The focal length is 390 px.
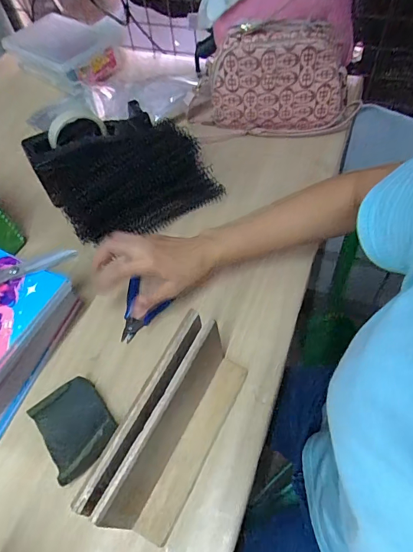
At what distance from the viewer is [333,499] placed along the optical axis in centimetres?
44.5

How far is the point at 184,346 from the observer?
379mm

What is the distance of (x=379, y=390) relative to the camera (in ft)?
0.86

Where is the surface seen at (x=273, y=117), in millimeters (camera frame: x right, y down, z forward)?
(123, -291, 716)

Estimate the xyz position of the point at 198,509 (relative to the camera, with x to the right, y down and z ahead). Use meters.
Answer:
(-0.008, 0.235, 0.392)

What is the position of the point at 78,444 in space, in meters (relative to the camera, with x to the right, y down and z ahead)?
(-0.136, 0.179, 0.414)

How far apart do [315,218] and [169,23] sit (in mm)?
700

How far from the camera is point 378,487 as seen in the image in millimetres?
236

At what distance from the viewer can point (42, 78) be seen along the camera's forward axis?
0.87 metres

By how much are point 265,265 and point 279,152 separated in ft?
0.97

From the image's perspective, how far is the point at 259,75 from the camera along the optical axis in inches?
25.60

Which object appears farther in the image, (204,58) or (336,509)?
(204,58)

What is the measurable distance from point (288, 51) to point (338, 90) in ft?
0.38

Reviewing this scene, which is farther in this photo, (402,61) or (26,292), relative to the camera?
(402,61)

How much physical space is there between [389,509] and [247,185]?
0.57m

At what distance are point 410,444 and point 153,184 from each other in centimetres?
50.3

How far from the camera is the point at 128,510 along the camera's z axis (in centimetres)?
38.9

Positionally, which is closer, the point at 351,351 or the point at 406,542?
the point at 406,542

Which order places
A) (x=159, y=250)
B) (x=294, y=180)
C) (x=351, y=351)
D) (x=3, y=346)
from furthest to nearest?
(x=294, y=180) > (x=159, y=250) > (x=3, y=346) > (x=351, y=351)

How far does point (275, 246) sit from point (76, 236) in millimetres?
310

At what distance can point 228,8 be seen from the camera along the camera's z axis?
756 millimetres

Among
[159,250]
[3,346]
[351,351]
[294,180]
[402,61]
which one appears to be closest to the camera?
[351,351]

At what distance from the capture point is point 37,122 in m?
0.86
